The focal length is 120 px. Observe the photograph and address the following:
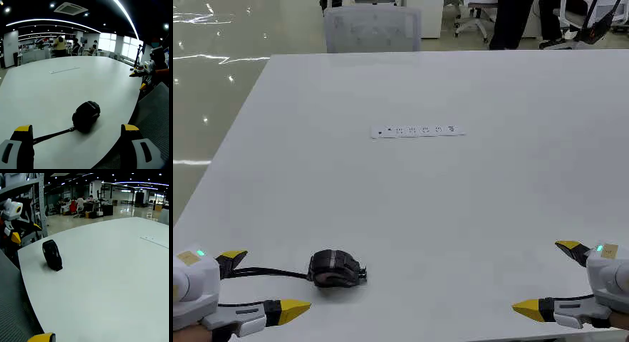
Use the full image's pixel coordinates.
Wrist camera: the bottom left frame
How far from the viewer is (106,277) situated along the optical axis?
32.4cm

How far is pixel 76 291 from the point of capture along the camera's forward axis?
292 millimetres

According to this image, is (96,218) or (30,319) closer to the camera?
(30,319)

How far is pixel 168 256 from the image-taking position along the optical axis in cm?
39.2

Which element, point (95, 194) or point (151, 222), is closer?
point (151, 222)

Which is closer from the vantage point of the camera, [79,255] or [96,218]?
[79,255]

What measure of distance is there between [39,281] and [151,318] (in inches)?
12.90

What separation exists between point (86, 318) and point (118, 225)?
0.74m

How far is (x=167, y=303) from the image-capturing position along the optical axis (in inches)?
8.18

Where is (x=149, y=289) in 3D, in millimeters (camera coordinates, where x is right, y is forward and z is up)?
(161, 257, -80)

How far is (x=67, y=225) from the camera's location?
13.055ft

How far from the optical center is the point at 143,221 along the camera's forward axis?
0.97 metres

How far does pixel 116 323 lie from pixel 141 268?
211 millimetres

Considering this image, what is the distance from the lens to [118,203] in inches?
221.50

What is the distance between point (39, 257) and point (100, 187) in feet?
21.50

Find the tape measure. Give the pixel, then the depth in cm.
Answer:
(52, 255), 38.3 cm

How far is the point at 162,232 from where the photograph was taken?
2.211ft

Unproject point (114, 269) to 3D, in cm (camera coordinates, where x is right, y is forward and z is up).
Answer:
(9.2, 35.5, -3.5)
